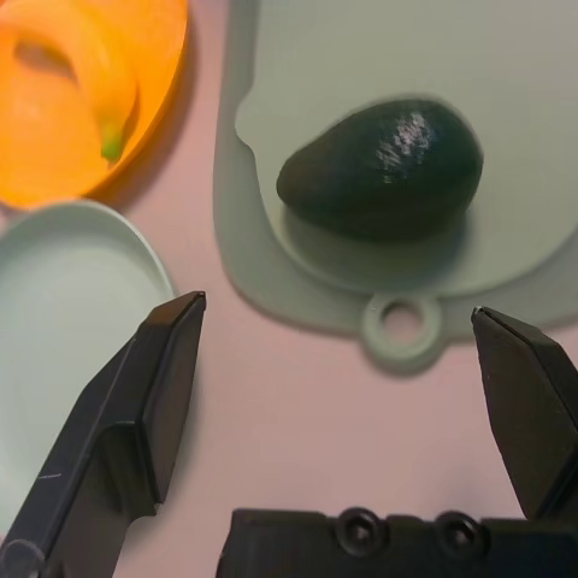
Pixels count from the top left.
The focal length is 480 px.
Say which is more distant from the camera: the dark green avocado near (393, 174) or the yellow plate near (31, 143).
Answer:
The yellow plate is the more distant one.
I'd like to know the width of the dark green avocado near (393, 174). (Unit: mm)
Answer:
Around 74 mm across.
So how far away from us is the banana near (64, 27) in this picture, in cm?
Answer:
About 31.3 cm.
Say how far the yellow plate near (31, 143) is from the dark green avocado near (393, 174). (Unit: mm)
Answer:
Close to 297 mm.
